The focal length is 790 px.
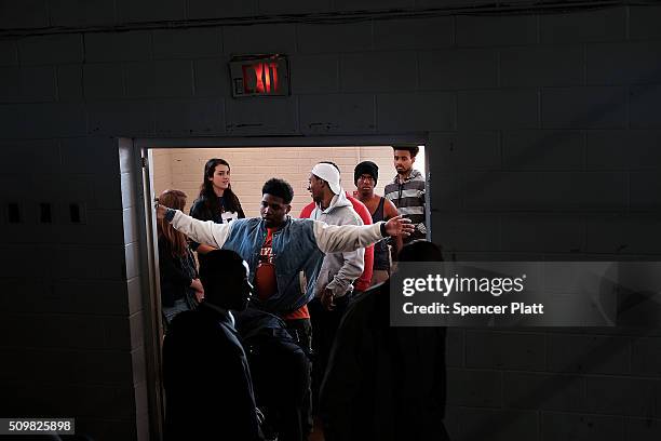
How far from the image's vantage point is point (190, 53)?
406cm

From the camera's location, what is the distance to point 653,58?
3.57 m

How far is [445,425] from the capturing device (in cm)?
400

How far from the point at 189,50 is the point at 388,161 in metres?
3.50

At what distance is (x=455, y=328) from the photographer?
155 inches

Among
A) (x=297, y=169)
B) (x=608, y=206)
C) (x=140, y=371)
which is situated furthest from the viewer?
(x=297, y=169)

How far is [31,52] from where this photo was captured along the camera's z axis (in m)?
4.27

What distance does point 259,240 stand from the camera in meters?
4.64

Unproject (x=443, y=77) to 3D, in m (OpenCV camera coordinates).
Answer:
(0.54, -0.69, 3.79)

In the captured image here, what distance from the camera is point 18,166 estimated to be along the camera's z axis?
14.5 ft

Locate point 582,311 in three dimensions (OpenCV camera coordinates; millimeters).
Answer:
(1211, 438, 3801)

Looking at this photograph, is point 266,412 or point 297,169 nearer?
point 266,412

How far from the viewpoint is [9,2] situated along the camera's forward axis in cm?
425

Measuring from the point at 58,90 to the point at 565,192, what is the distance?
2.69 metres

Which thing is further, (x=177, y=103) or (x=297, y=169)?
(x=297, y=169)

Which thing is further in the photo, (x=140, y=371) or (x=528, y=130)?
(x=140, y=371)

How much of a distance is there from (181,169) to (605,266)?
4.42 metres

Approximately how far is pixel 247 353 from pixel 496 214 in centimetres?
139

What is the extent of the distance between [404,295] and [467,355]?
16.8 inches

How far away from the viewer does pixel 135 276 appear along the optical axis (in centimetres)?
441

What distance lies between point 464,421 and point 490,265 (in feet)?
2.67

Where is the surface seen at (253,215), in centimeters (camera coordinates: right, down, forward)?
(-71, -4, 725)

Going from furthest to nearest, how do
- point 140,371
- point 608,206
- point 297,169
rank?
point 297,169
point 140,371
point 608,206
